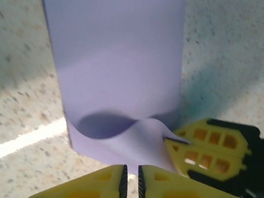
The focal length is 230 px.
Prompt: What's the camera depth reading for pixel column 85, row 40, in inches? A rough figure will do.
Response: Approximately 5in.

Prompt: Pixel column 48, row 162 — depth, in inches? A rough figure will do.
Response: Approximately 6in.

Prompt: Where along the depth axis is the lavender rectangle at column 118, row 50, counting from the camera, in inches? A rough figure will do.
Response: Approximately 6in.

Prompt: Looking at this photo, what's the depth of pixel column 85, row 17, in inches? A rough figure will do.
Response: Approximately 5in.

